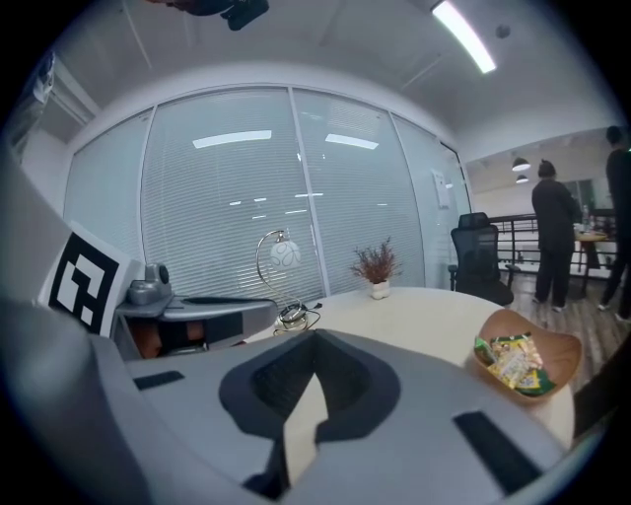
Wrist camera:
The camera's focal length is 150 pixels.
- Given the point at [430, 262] and the point at [376, 130], return the one closer to the camera.
- the point at [376, 130]
- So how much further back is the point at [450, 198] than the point at [274, 271], then? (Unit: mm)
- about 708 millimeters
